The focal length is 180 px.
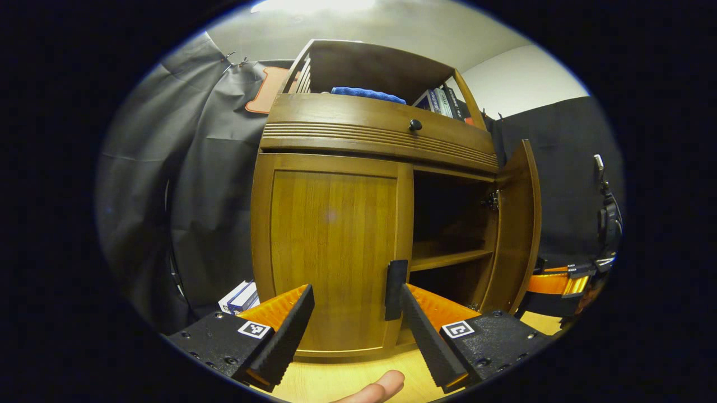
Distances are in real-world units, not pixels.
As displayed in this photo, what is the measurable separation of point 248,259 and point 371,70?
3.142 ft

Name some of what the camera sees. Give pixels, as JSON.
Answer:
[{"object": "counter", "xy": [347, 375]}]

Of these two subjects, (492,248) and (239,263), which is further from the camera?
(239,263)

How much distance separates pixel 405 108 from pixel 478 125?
10.73 inches

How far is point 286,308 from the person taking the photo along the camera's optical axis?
0.10m

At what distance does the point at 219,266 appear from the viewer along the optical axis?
0.47 m

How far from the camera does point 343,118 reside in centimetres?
28.4

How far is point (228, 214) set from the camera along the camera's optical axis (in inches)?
19.92

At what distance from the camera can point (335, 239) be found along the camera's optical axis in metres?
0.27

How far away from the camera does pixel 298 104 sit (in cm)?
27.2

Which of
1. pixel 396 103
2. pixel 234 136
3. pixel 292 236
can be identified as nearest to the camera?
pixel 292 236

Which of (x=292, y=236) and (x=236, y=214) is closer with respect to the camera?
(x=292, y=236)

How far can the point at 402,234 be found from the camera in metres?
0.29

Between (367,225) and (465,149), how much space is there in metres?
0.29

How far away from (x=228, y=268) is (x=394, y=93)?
106.9cm

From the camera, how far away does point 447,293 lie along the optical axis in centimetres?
52.5

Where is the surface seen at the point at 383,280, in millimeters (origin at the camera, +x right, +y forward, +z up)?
(44, 276, -146)

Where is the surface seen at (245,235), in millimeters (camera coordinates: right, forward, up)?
(-406, 552, -128)
